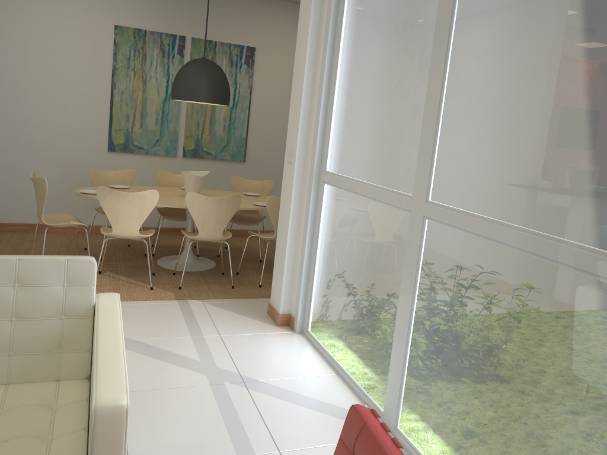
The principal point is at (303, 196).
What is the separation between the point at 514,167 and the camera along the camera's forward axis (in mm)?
2093

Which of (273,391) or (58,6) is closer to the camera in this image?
(273,391)

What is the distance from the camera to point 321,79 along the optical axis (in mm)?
3818

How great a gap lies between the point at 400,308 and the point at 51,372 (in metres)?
1.68

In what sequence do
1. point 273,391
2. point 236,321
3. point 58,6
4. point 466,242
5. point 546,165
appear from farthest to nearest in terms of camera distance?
point 58,6 > point 236,321 > point 273,391 > point 466,242 > point 546,165

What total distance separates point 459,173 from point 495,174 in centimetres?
24

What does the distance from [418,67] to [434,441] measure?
186 centimetres

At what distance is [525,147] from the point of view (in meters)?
2.04

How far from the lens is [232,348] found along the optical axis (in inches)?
144

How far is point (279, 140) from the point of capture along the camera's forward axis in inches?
283

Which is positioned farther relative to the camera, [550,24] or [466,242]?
[466,242]

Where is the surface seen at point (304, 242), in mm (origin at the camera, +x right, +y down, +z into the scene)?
(7, 344, 3969)

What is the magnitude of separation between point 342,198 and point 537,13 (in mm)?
1800

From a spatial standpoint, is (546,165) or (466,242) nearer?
(546,165)

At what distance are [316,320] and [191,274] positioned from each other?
1877 mm

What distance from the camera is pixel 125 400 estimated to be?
1.53 metres

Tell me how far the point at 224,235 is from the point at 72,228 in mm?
2441

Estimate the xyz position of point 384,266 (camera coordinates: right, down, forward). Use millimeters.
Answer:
(461, 401, 2987)

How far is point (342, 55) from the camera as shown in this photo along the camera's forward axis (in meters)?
3.65

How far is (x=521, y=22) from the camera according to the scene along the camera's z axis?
6.87 feet

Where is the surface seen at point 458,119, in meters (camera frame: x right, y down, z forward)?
(0.72, -0.36, 2.43)

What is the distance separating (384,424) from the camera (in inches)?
55.4

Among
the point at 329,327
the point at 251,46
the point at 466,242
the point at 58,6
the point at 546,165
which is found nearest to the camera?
the point at 546,165
